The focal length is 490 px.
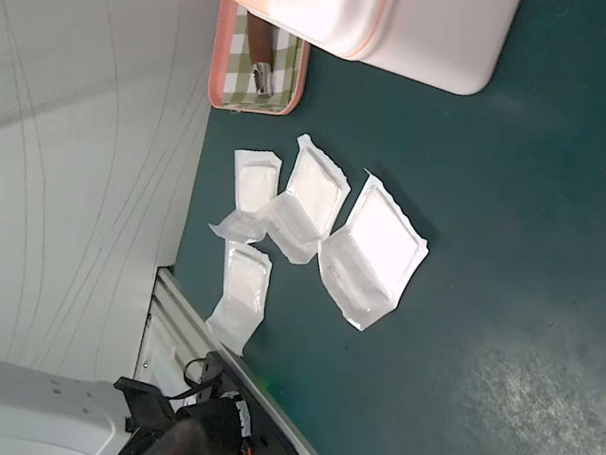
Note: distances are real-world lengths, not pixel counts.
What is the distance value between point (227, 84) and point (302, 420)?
402 millimetres

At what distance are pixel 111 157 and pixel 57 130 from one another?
0.069 meters

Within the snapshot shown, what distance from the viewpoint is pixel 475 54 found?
0.329 metres

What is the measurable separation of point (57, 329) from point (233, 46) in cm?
45.2

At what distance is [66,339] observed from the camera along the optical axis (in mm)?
817

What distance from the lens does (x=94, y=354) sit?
2.800 ft

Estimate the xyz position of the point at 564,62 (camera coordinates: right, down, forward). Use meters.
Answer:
(0.182, -0.107, 0.301)

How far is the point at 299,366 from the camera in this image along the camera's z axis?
0.532 meters

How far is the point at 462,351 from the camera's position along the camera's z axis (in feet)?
1.192

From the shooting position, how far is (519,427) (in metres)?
0.322

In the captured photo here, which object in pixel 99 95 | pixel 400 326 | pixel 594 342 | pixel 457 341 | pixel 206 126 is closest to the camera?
pixel 594 342

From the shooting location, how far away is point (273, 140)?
0.604m

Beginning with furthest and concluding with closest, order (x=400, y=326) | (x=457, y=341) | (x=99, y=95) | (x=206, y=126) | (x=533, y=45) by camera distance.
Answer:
(x=206, y=126)
(x=99, y=95)
(x=400, y=326)
(x=457, y=341)
(x=533, y=45)

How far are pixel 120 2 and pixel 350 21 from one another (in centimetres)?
48.2

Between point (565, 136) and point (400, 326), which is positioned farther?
point (400, 326)

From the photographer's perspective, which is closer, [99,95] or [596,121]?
[596,121]

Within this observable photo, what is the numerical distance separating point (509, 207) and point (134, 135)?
55.7 cm

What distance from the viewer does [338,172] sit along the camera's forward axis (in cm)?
49.4

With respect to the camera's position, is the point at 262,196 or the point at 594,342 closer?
the point at 594,342

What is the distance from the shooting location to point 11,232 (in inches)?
28.20

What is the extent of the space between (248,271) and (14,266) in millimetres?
318

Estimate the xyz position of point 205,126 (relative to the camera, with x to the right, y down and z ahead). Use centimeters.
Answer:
(-13.8, -14.6, 77.2)

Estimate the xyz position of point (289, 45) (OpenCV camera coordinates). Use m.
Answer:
(-0.012, -0.198, 0.564)
